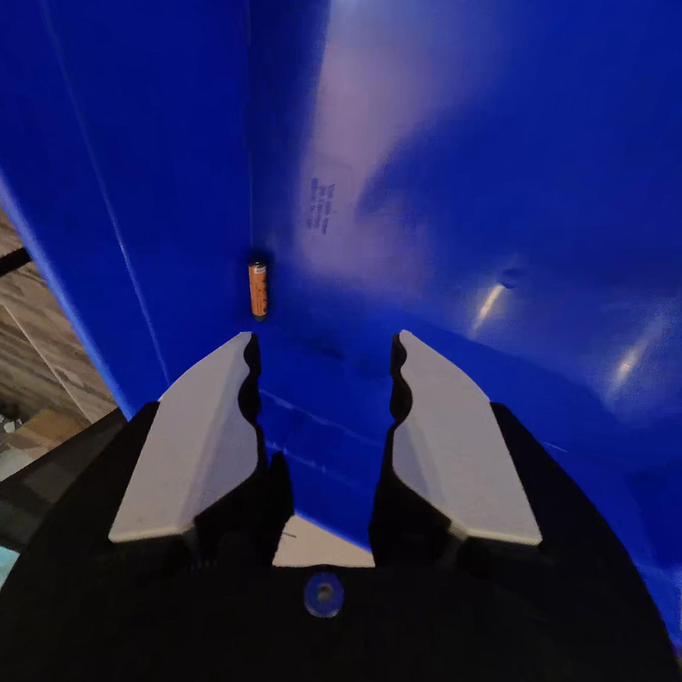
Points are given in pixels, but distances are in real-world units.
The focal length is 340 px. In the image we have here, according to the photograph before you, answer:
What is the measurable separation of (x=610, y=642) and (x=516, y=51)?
0.149m

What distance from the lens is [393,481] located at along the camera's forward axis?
2.79 inches

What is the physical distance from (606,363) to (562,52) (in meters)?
0.128

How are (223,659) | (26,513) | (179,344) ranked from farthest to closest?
(26,513)
(179,344)
(223,659)

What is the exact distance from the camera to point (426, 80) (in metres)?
0.126

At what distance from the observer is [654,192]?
0.407ft

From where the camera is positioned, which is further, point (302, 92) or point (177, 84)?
point (302, 92)

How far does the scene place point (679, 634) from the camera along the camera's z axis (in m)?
0.160

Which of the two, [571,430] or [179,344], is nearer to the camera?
[179,344]

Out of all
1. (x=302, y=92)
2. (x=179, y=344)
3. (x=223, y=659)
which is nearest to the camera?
(x=223, y=659)

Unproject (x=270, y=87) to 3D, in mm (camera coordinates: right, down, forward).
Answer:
(-29, -103, 145)

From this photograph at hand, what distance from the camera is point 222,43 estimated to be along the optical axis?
126 mm

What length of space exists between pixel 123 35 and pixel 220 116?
46 millimetres

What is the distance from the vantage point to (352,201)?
0.163 metres

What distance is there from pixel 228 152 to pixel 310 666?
6.82 inches

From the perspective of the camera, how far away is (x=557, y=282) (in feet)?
0.503

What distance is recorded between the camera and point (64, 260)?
0.105m

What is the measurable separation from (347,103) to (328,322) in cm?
11.2

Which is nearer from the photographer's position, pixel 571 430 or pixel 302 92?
pixel 302 92

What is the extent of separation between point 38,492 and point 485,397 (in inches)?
37.52

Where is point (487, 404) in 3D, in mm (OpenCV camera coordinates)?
(38, 17, 90)

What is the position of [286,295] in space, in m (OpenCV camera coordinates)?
(-0.035, -0.027, 0.214)

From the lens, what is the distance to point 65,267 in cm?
10.7
